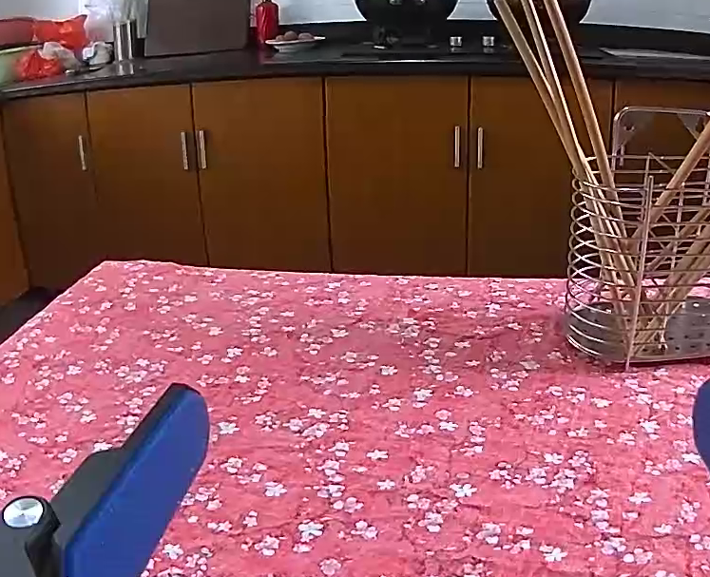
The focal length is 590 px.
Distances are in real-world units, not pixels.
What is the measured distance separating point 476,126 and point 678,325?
1119 millimetres

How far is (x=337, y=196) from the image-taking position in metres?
1.525

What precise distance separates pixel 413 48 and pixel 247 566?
1488 millimetres

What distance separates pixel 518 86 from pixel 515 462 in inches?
48.07

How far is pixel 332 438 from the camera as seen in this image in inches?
12.75

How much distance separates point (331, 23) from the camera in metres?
1.845

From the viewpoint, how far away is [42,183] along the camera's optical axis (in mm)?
1673

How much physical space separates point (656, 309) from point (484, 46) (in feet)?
4.260

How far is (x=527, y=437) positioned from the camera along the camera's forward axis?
310 millimetres

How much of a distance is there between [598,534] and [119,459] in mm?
227

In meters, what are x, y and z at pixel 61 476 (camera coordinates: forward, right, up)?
(0.288, -0.167, -0.108)

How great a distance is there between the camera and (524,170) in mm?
1414

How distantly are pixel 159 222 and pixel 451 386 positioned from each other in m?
1.458

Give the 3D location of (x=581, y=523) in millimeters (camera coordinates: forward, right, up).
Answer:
(248, 101, -114)

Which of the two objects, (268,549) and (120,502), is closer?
(120,502)

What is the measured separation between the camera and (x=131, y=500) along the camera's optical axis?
0.088 m

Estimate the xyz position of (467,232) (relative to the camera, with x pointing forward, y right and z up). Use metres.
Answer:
(1.514, 0.293, 0.146)

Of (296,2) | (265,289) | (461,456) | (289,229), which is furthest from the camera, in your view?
(296,2)

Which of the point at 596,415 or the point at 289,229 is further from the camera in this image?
the point at 289,229

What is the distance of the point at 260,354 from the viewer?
41.1cm

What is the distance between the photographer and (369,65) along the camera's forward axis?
1.363 m

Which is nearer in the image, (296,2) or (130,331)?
(130,331)

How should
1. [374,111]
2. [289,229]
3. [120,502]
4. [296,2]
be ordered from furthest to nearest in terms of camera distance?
[296,2], [289,229], [374,111], [120,502]
